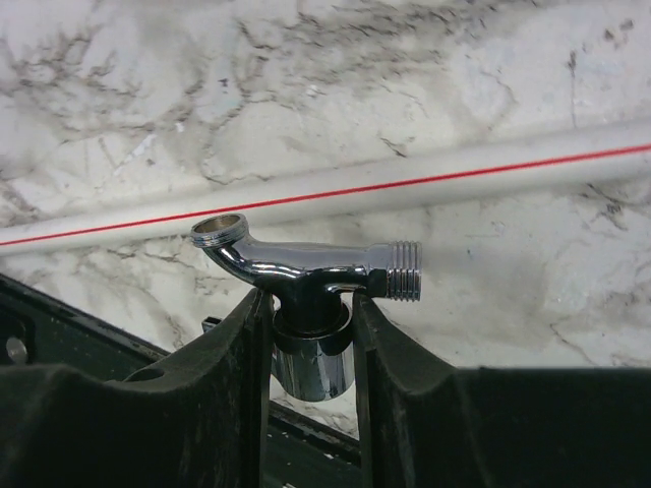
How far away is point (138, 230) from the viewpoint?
27.2 centimetres

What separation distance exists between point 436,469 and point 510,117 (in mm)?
205

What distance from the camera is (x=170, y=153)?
10.99 inches

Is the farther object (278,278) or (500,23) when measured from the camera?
(500,23)

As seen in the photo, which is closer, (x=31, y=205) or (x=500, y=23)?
(x=500, y=23)

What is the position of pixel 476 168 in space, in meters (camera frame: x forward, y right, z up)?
(0.186, 0.069, 0.037)

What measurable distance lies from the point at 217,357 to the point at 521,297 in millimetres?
182

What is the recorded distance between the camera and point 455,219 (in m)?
0.22

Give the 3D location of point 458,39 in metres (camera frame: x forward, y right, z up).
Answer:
(0.199, 0.065, 0.105)

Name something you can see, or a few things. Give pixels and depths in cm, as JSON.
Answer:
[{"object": "grey metal faucet", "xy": [304, 266], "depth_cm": 12.6}]

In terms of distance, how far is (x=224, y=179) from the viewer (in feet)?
0.88

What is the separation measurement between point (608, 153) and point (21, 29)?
1.334ft

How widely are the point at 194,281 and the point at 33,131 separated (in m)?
0.19

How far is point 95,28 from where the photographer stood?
0.924 ft

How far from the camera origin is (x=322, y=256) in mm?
127

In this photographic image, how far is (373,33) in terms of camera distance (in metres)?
0.21

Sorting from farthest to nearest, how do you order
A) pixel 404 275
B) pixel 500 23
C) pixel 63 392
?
1. pixel 500 23
2. pixel 404 275
3. pixel 63 392

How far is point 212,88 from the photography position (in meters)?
0.26
